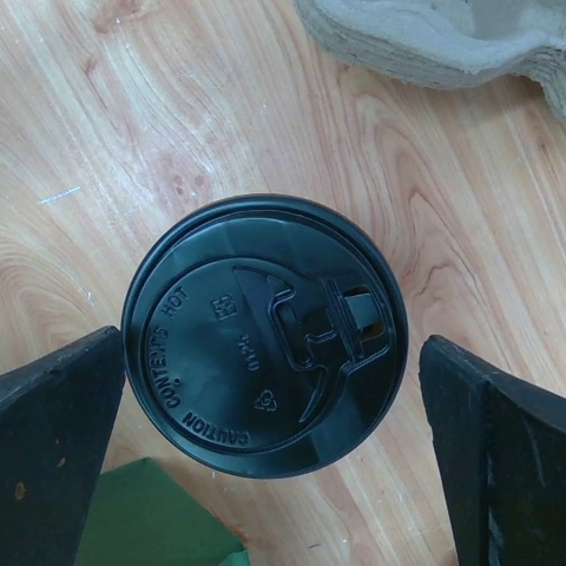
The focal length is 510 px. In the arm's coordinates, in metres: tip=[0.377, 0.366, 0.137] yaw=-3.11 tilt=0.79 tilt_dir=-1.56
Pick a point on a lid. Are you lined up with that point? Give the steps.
Lid: at (265, 317)
Going straight down, the gripper lands at: (270, 341)
Gap right in the picture ≈ -0.001 m
Gap up in the picture ≈ 0.010 m
Picture right, in the arm's axes = (cos(yaw), sin(yaw)) = (cos(-3.11), sin(-3.11)) = (-1.000, -0.032)
Picture up, in the arm's axes = (-sin(yaw), cos(yaw)) = (0.032, -1.000)
Move = gap right × picture right + gap up × picture up = -0.001 × (-1.000, -0.032) + 0.010 × (0.032, -1.000) = (0.001, -0.010) m
Target = tip + move = (0.377, 0.366) + (0.001, -0.010) = (0.378, 0.356) m
Length of the move = √(0.001² + (-0.010)²) = 0.010 m
Lined up (within 0.02 m)? 0.010 < 0.02, so yes
